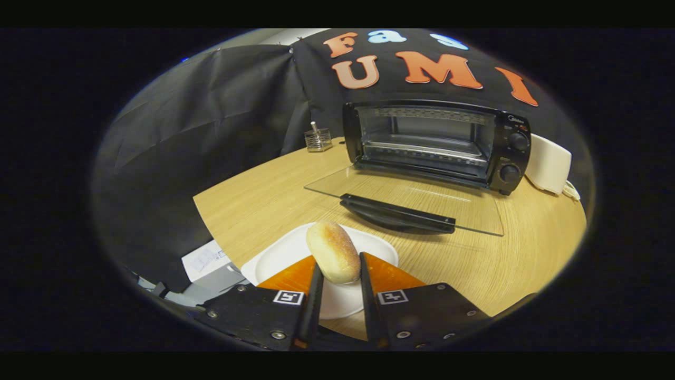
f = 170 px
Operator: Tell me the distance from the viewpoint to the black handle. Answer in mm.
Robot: Somewhere near 195 mm.
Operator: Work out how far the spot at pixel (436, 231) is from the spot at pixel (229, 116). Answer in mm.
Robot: approx 1125 mm
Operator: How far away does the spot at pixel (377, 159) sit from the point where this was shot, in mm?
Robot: Its depth is about 390 mm.
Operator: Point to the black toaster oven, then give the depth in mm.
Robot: (437, 142), 357 mm
